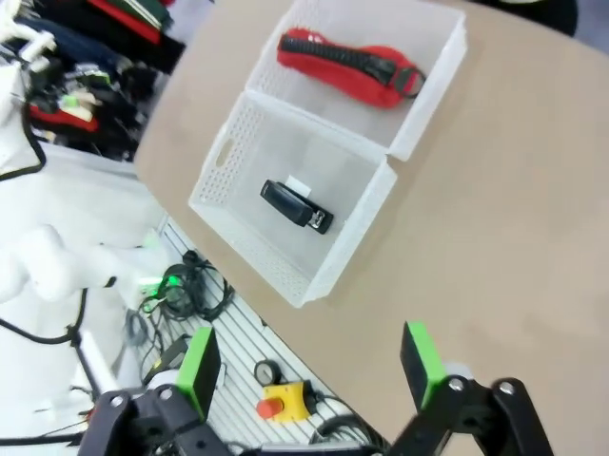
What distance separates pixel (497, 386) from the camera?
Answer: ~3.5 in
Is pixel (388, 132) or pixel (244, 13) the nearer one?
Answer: pixel (388, 132)
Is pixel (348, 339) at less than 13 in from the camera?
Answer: no
